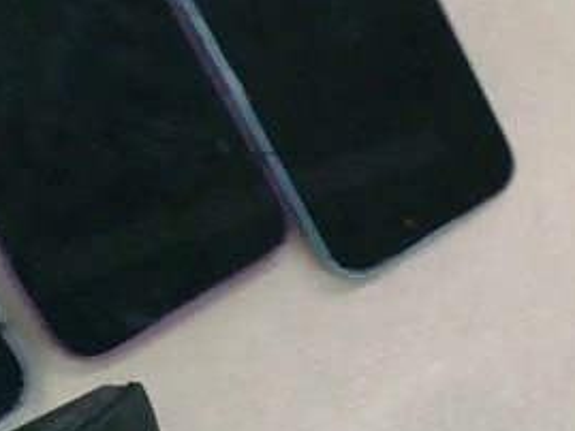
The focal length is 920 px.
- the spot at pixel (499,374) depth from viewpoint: 0.29 meters
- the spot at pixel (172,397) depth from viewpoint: 0.26 meters
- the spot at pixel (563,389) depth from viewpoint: 0.29 meters
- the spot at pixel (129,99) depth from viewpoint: 0.25 meters
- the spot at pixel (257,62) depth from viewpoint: 0.26 meters
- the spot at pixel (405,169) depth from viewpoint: 0.27 meters
